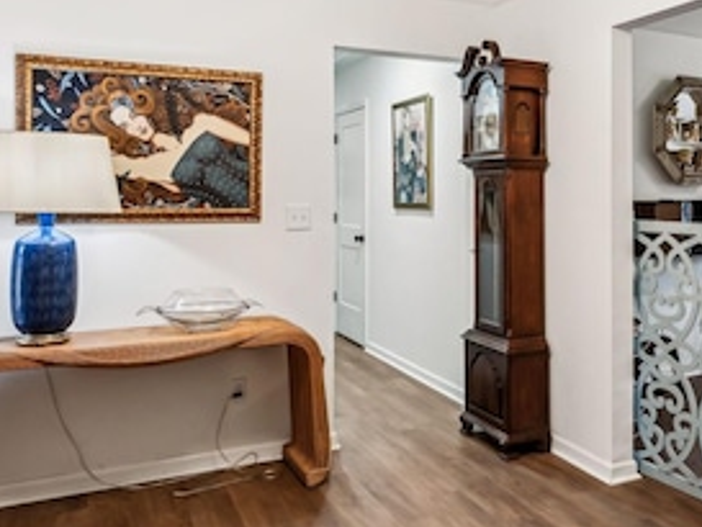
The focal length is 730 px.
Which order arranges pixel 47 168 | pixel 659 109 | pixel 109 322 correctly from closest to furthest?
pixel 47 168 → pixel 109 322 → pixel 659 109

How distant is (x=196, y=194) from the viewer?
3.38 metres

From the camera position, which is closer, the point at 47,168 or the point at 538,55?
the point at 47,168

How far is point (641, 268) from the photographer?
3.22 metres

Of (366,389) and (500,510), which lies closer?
(500,510)

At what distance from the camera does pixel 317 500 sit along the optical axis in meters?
3.16

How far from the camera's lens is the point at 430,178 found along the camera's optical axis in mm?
4716

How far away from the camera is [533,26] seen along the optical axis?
3.59 m

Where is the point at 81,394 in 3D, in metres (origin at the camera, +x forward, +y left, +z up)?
(3.34, 1.12, -0.55)

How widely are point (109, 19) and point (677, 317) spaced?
279 centimetres

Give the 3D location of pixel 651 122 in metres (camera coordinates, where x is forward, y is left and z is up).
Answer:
(4.64, -2.06, 0.96)

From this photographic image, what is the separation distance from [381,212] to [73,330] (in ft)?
9.11

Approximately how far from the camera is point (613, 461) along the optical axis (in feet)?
10.5

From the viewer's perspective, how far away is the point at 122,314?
3.34 metres

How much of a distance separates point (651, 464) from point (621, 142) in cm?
147

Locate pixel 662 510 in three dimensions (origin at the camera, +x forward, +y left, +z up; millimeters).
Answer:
(2883, -1283, -1002)

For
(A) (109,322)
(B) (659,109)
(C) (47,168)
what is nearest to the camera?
(C) (47,168)

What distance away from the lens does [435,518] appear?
2937mm

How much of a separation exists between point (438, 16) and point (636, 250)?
1612 millimetres

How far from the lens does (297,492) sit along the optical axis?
3255 millimetres

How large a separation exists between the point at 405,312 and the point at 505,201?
1.87 metres

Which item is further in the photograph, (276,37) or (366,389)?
(366,389)

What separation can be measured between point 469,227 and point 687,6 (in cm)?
189
